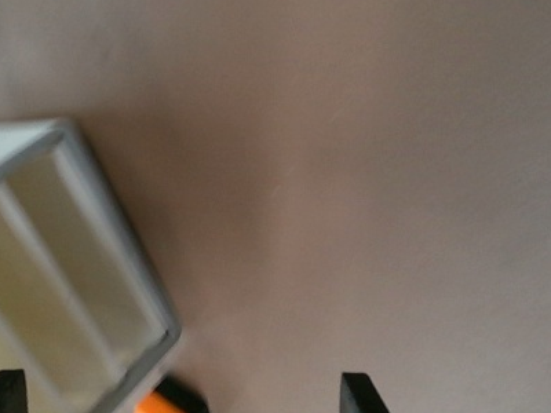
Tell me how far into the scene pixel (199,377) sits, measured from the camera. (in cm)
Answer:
about 66.0 cm
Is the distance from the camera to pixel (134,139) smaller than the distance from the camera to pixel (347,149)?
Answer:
nope
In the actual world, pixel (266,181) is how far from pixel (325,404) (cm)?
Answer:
about 24.9 cm
